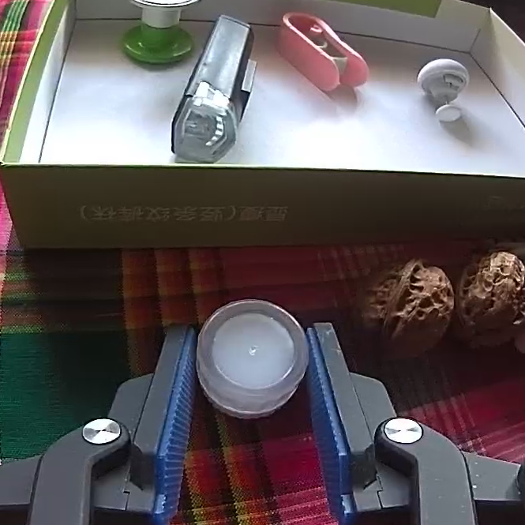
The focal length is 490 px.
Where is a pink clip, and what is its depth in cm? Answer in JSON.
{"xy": [309, 46], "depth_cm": 20.9}
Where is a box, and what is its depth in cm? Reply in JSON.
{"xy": [296, 174], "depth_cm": 12.8}
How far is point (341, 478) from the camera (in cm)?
6.9
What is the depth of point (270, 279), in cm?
14.7
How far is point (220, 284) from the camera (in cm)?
14.3
